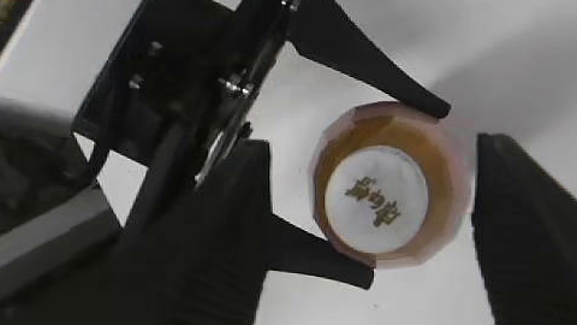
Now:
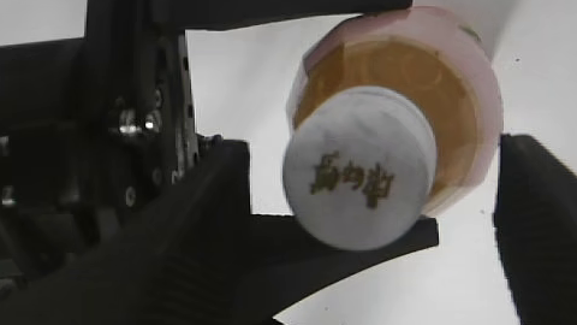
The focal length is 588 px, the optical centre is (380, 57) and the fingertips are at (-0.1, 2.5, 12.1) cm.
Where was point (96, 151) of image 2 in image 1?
[203, 87]
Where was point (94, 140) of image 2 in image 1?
[208, 80]
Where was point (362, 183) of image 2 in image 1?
[379, 207]
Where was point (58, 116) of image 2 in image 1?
[197, 50]
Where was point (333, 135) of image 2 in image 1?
[380, 169]
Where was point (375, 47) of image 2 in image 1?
[411, 131]
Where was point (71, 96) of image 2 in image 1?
[208, 43]
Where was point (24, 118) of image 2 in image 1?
[173, 38]
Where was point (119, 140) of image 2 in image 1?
[218, 89]
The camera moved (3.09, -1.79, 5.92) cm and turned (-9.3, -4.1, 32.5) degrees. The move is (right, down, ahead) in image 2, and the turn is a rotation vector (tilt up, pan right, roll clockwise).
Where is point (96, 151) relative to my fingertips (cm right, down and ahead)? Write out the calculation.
Same point in image 1: (203, 87)
Lens distortion: small
Without the rotation = (203, 87) rotated by (9.3, 4.1, -32.5) degrees = (264, 74)
Disparity in x = 264 - 96 = 168 px
Pixels from centre = 264 - 380 = -116 px
Depth = (focal length * move right - pixels from centre * move ahead) / disparity = (588 * 3.09 - (-116) * 5.92) / 168 = (1816.92 - (-686.72)) / 168 = 2503.64 / 168 = 14.9 cm
Right of the camera = (x - centre x) * depth / focal length = (96 - 380) * 14.9 / 588 = -7.2 cm
Down from the camera = (y - centre y) * depth / focal length = (151 - 57) * 14.9 / 588 = 2.4 cm
From the fingertips = (right, down, depth) - fingertips = (-7.2, 2.4, 14.9) - (-0.1, 2.5, 12.1) = (-7.1, -0.1, 2.8) cm
Between the fingers? no
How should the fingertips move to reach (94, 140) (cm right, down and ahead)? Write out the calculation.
Same point in image 1: (208, 80)
Lens distortion: small
Without the rotation = (208, 80) rotated by (9.3, 4.1, -32.5) degrees = (264, 65)
Disparity in x = 264 - 94 = 170 px
Pixels from centre = 264 - 380 = -116 px
Depth = (focal length * move right - pixels from centre * move ahead) / disparity = (588 * 3.09 - (-116) * 5.92) / 170 = (1816.92 - (-686.72)) / 170 = 2503.64 / 170 = 14.7 cm
Right of the camera = (x - centre x) * depth / focal length = (94 - 380) * 14.7 / 588 = -7.1 cm
Down from the camera = (y - centre y) * depth / focal length = (140 - 57) * 14.7 / 588 = 2.1 cm
From the fingertips = (right, down, depth) - fingertips = (-7.1, 2.1, 14.7) - (-0.1, 2.5, 12.1) = (-7.0, -0.4, 2.6) cm
Between the fingers? no
